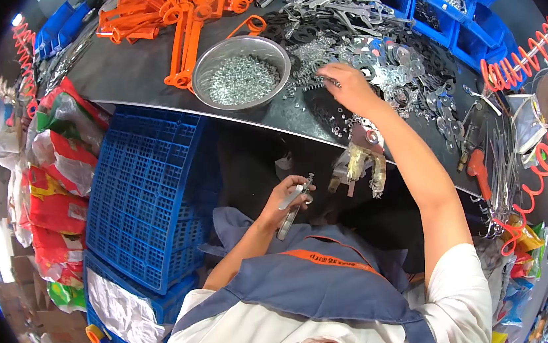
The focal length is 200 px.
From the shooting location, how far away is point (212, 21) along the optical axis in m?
0.466

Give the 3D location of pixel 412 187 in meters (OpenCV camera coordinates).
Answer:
(0.250, 0.028, 0.304)

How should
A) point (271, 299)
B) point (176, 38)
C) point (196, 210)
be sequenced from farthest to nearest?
1. point (196, 210)
2. point (176, 38)
3. point (271, 299)

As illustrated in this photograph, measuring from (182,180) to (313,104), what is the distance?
1.375 ft

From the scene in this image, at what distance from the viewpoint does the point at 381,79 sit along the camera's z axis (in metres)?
0.403

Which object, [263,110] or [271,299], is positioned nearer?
[271,299]

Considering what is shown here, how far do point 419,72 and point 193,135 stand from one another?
68.2 cm

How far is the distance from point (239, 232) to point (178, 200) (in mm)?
234

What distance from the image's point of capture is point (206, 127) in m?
0.664

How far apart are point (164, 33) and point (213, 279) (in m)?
0.707

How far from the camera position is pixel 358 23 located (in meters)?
0.472

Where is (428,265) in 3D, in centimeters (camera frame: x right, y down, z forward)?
(24.8, 15.1, 23.2)

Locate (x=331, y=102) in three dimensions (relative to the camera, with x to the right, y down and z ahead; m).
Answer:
(0.121, -0.147, 0.405)

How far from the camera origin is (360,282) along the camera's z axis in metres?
0.250

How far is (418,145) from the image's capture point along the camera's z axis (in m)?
0.282

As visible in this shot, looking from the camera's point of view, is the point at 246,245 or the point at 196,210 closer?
the point at 246,245

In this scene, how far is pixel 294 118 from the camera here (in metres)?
0.400

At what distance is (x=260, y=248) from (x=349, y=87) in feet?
1.181

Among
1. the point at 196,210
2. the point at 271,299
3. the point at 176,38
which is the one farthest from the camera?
the point at 196,210

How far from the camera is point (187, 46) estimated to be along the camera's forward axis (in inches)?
15.15

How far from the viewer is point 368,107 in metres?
0.305

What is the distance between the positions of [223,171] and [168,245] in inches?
11.87
